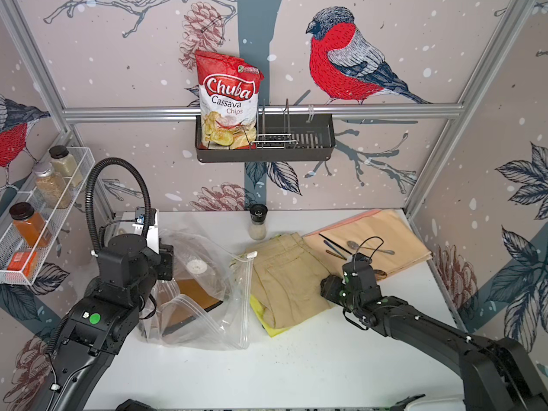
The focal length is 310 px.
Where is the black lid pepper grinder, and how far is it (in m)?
(258, 211), 1.078 m
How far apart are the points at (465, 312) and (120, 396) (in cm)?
104.3
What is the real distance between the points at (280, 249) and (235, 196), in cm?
35.4
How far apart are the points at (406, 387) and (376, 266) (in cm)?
38.2
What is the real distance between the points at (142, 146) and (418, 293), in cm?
102.7
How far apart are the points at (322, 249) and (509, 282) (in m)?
0.515
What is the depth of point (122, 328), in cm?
45.3
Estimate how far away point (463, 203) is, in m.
0.980
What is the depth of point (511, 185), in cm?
80.0
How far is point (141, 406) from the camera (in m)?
0.678
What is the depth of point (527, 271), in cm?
76.4
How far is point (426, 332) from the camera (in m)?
0.543
